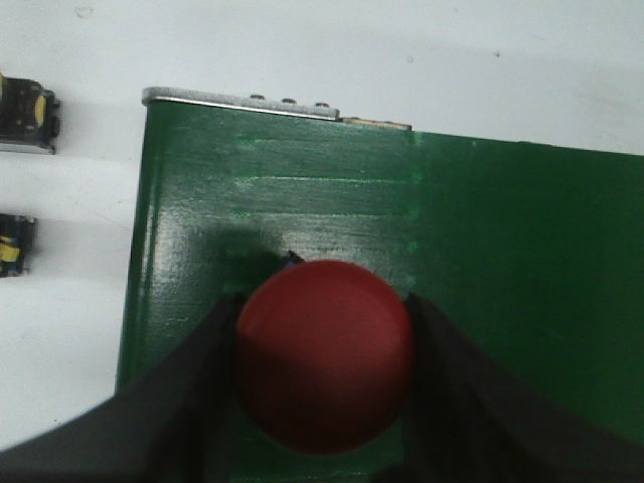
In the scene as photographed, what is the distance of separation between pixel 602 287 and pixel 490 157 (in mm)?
77

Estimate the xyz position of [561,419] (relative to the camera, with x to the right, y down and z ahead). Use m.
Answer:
(0.034, 0.029, 0.072)

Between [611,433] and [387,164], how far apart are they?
153 millimetres

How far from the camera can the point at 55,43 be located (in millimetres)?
260

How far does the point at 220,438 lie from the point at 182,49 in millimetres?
228

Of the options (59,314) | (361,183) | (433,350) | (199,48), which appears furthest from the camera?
(199,48)

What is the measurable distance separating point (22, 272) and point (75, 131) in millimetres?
75

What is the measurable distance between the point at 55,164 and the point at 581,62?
310 millimetres

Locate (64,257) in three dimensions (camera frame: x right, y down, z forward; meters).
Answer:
(-0.131, 0.019, 0.253)

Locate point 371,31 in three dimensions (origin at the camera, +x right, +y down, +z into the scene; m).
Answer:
(0.029, -0.110, 0.290)

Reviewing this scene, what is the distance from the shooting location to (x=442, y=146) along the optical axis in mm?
215

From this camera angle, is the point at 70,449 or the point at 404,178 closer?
the point at 70,449

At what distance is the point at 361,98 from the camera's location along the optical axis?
286mm

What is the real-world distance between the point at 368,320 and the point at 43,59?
240 mm

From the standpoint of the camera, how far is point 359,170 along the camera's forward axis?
0.209m

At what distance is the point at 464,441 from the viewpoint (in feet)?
0.271

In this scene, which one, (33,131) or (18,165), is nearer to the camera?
(33,131)

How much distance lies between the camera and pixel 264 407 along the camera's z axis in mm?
105

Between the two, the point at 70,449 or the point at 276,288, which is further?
the point at 276,288

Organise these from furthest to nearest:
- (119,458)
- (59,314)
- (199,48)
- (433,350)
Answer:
(199,48)
(59,314)
(433,350)
(119,458)

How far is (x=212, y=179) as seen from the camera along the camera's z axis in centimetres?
19.9

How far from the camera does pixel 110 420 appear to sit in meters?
0.069

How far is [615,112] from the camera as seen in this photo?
1.017ft
